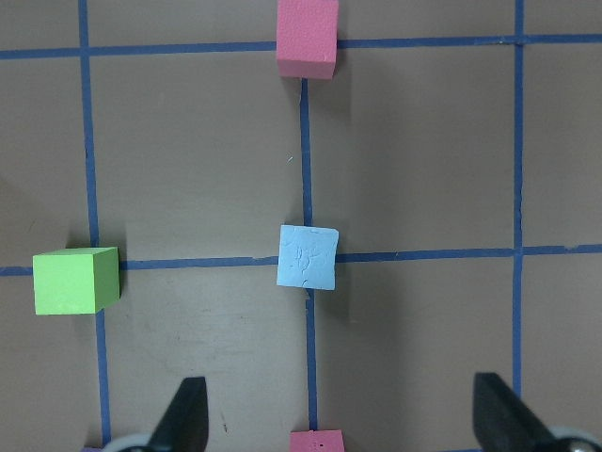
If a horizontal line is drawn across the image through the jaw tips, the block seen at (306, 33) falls above it.
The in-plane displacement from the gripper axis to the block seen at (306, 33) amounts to 0.01 m to the left and 0.22 m up.
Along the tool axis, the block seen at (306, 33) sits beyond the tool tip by 0.31 m.
